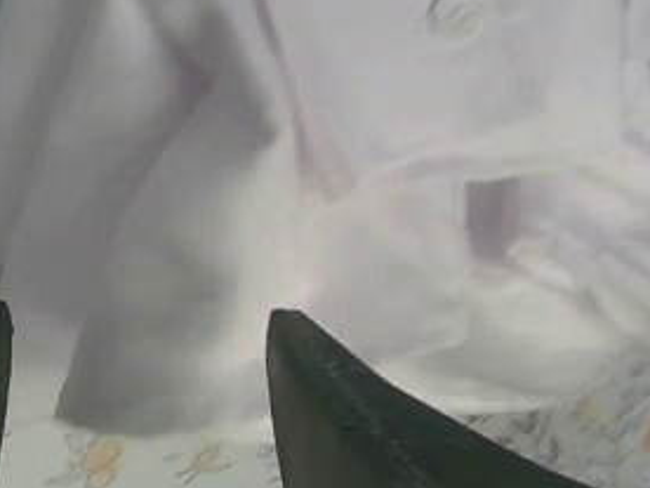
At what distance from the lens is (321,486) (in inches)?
4.23

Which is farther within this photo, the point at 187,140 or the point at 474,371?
the point at 474,371

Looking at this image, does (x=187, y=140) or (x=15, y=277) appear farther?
(x=15, y=277)

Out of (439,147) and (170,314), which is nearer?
(170,314)

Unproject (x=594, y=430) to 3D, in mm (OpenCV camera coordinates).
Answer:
(130, 92, 491)

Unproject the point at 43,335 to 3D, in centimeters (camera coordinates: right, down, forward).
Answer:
(-6.1, 2.0, 19.4)

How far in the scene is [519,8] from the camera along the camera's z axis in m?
0.210

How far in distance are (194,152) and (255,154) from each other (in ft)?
0.038

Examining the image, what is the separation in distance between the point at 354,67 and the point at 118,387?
0.252ft

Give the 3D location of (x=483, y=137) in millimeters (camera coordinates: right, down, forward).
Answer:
(33, -23, 207)

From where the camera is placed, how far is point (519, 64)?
210mm

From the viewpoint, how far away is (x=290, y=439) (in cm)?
12.8

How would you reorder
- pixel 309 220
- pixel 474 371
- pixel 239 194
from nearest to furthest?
pixel 239 194 < pixel 309 220 < pixel 474 371

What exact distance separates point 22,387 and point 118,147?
66 millimetres

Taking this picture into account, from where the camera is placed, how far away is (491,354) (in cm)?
25.1

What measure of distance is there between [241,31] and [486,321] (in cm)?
10.6

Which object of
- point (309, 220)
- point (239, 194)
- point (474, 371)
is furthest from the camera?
point (474, 371)

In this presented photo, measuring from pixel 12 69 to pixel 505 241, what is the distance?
0.118 metres

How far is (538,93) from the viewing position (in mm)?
213

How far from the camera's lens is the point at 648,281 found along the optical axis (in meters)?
0.240

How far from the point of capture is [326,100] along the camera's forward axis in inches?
7.02

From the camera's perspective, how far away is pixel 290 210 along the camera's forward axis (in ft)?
0.558

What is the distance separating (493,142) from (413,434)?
12.3 cm
